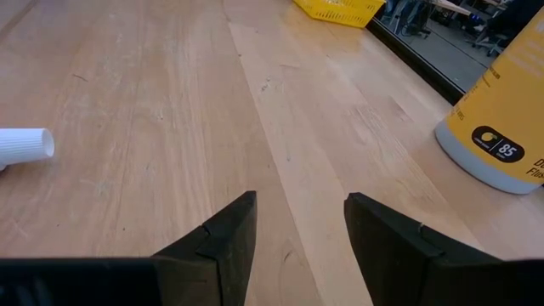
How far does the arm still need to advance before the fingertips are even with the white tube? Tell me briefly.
Close to 28 millimeters.
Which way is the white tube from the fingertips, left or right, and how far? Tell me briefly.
128 millimeters to the left.
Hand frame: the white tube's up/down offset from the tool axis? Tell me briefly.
Roughly 15 millimeters up.
